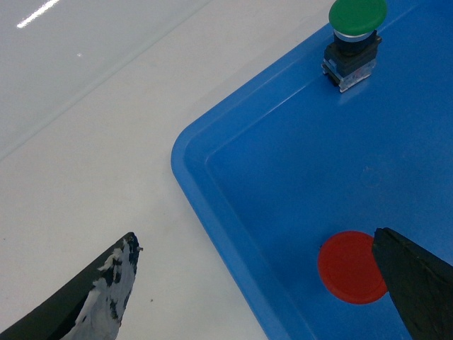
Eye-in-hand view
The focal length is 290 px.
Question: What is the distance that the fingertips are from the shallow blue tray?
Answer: 17.0 cm

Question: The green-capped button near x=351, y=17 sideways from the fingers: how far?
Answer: Right: 7.5 cm

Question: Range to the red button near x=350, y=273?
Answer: 15.6 cm

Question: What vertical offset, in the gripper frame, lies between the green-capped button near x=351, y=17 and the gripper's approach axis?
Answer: Up: 6.5 cm

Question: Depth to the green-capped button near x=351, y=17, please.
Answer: 20.1 cm

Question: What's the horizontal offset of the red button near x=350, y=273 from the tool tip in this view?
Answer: Right: 5.5 cm

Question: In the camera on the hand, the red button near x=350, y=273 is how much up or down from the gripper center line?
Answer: Down: 5.4 cm

